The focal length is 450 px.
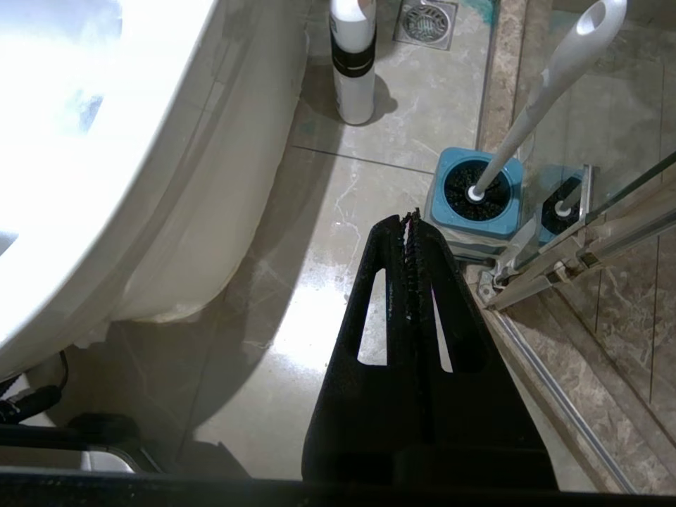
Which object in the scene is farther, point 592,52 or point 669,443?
point 669,443

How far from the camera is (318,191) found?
729mm

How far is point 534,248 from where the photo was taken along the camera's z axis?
45.8 centimetres

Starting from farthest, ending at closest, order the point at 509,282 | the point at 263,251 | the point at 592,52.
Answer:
the point at 263,251 → the point at 509,282 → the point at 592,52

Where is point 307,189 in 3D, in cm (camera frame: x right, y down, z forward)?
(-5.0, -10.2, 73.1)

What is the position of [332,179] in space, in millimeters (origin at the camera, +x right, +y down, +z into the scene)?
(-10, -118, 734)

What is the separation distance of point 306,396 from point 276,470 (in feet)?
0.336

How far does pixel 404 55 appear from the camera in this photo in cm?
78.7

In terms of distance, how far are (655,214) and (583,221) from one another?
8.4cm

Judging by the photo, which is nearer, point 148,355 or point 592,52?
point 592,52

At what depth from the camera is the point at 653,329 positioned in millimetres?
628

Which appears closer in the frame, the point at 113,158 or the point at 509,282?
the point at 113,158

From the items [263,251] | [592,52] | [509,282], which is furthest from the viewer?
[263,251]

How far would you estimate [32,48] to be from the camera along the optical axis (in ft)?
1.582

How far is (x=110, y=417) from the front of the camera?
2.094 ft

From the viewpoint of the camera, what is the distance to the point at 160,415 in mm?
650

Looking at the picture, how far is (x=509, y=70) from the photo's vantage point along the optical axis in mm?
708

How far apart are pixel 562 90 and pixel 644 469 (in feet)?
1.675

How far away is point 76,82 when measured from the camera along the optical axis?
1.699 feet

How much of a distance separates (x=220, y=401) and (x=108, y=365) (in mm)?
175

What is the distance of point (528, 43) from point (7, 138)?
0.718 meters

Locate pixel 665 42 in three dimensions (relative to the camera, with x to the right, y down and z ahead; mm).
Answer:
(208, -134, 279)

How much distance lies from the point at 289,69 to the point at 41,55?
0.328 metres
